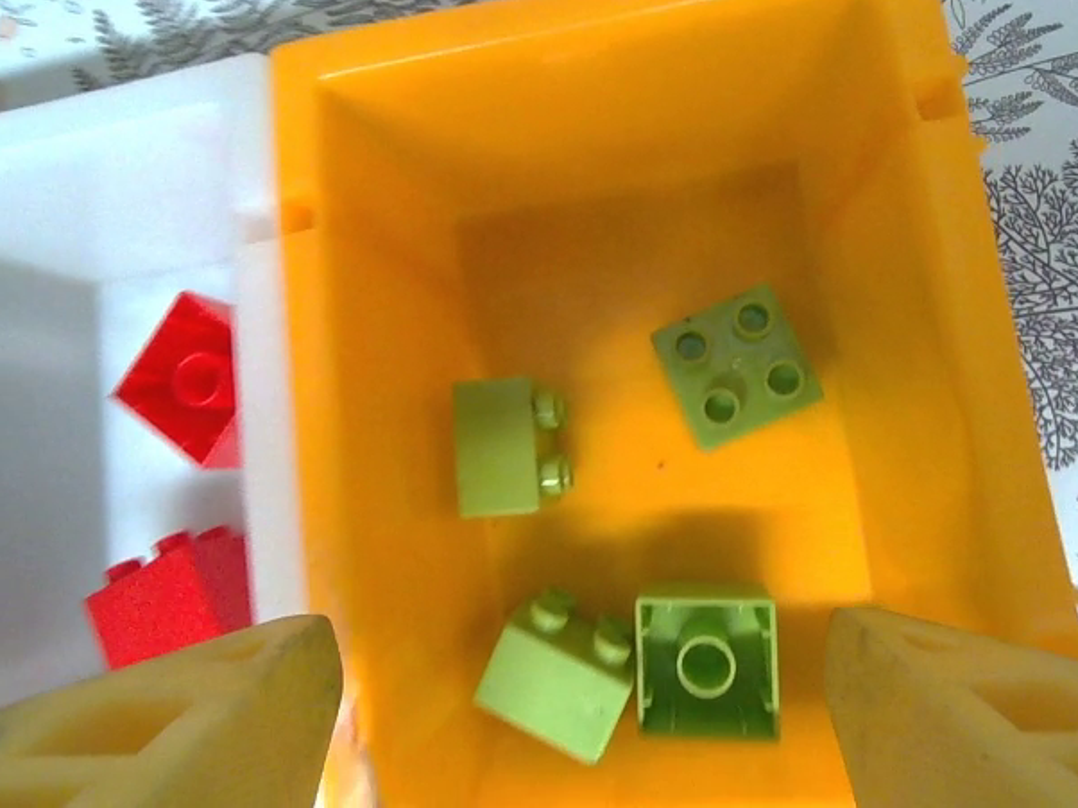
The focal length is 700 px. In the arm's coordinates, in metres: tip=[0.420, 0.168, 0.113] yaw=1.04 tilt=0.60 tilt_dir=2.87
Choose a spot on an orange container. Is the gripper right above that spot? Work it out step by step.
Orange container: at (529, 180)
Spot straight below the gripper: (641, 560)
Offset right in the image ~ -0.022 m
Offset up in the image ~ 0.097 m
Image right, in the arm's axes = (cos(yaw), sin(yaw)) = (cos(1.04), sin(1.04)) = (0.506, 0.862)
Image up, in the arm's axes = (-sin(yaw), cos(yaw)) = (-0.862, 0.506)
Move = offset right * image right + offset up * image up = -0.022 * (0.506, 0.862) + 0.097 * (-0.862, 0.506) = (-0.095, 0.030) m
New position = tip + move = (0.420, 0.168) + (-0.095, 0.030) = (0.325, 0.198) m
Distance to move = sqrt((-0.095)**2 + 0.030**2) = 0.100 m
Lined up (within 0.02 m)? 0.100 >= 0.02, so no
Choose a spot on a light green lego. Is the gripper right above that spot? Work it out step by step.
Light green lego: at (704, 638)
Spot straight below the gripper: (641, 560)
Offset right in the image ~ 0.016 m
Offset up in the image ~ -0.015 m
Image right, in the arm's axes = (cos(yaw), sin(yaw)) = (cos(1.04), sin(1.04)) = (0.506, 0.862)
Image up, in the arm's axes = (-sin(yaw), cos(yaw)) = (-0.862, 0.506)
Move = offset right * image right + offset up * image up = 0.016 * (0.506, 0.862) + (-0.015) * (-0.862, 0.506) = (0.021, 0.006) m
New position = tip + move = (0.420, 0.168) + (0.021, 0.006) = (0.441, 0.174) m
Distance to move = sqrt(0.021**2 + 0.006**2) = 0.022 m
Lined up (within 0.02 m)? 0.022 >= 0.02, so no
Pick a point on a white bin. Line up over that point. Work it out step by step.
White bin: at (135, 197)
Spot straight below the gripper: (641, 560)
Offset right in the image ~ -0.111 m
Offset up in the image ~ 0.089 m
Image right, in the arm's axes = (cos(yaw), sin(yaw)) = (cos(1.04), sin(1.04)) = (0.506, 0.862)
Image up, in the arm's axes = (-sin(yaw), cos(yaw)) = (-0.862, 0.506)
Move = offset right * image right + offset up * image up = -0.111 * (0.506, 0.862) + 0.089 * (-0.862, 0.506) = (-0.133, -0.051) m
New position = tip + move = (0.420, 0.168) + (-0.133, -0.051) = (0.287, 0.117) m
Distance to move = sqrt((-0.133)**2 + (-0.051)**2) = 0.142 m
Lined up before moving (within 0.02 m)? 0.142 >= 0.02, so no
